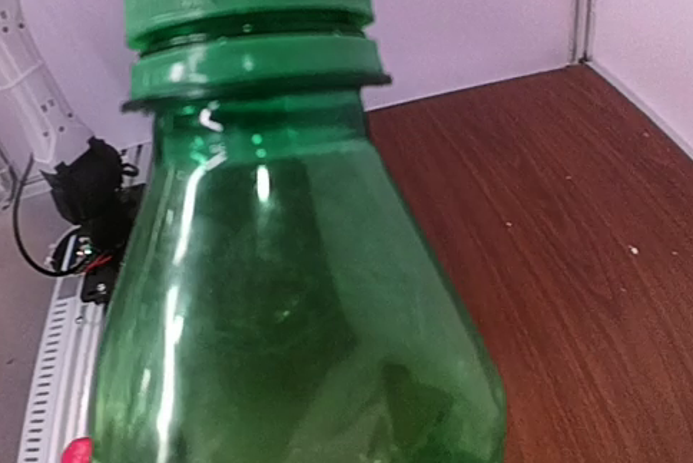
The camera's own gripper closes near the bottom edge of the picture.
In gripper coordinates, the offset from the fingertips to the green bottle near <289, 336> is 0.002 meters left, 0.050 meters up and 0.020 meters back.
